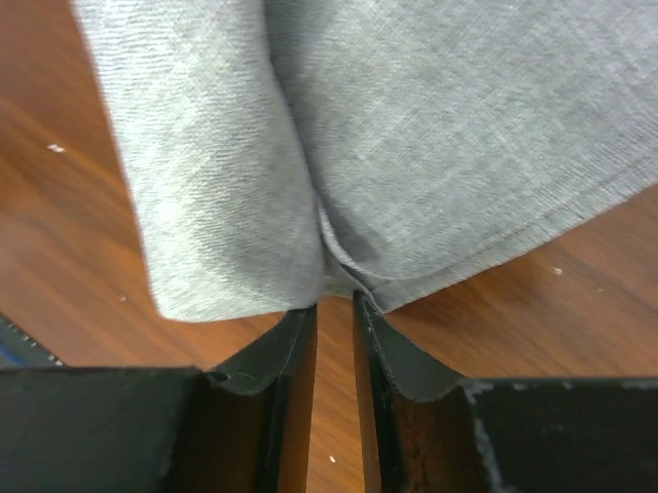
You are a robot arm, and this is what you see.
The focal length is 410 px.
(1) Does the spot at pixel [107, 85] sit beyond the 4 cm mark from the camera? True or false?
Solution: true
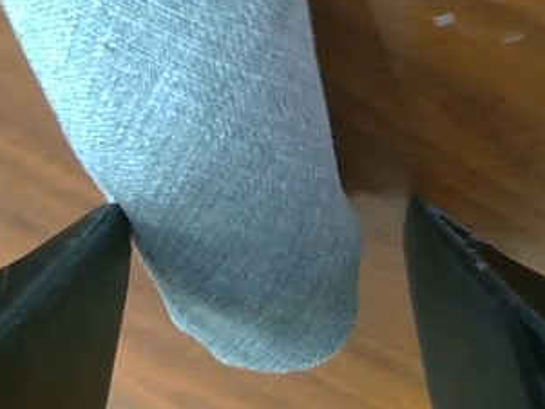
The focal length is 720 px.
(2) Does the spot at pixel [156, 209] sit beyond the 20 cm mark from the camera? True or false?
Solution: false
